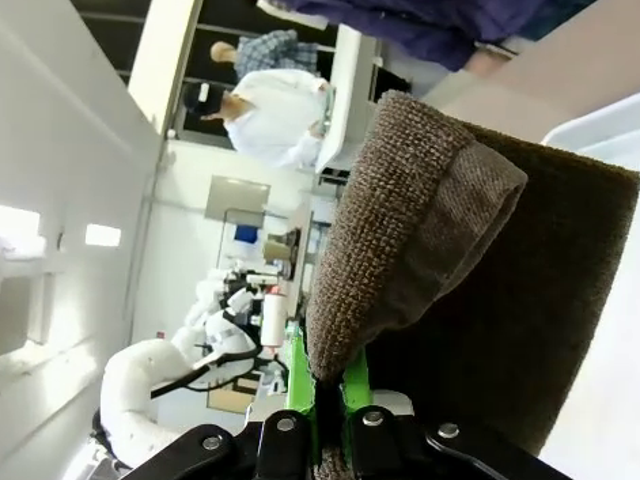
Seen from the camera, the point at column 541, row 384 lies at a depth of 0.143 meters.
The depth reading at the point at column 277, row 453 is 0.094 meters.
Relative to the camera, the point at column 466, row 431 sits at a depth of 0.099 meters.
